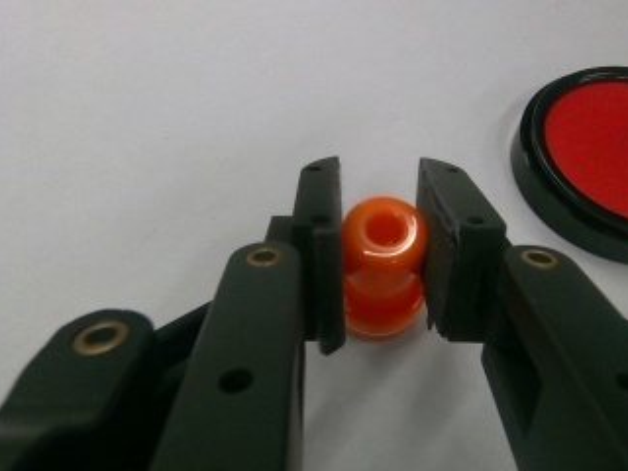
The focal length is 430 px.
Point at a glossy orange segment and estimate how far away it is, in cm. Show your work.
Location: (385, 230)
Opposite edges: (385, 197), (385, 338)
Apparent size = 338 - 197 = 141 px
Actual size: about 3.4 cm
Distance from the camera = focal length * actual size / apparent size = 430 * 3.4 / 141 = 10.4 cm
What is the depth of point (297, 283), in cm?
7.0
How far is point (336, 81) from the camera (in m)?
0.156
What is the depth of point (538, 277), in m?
0.071
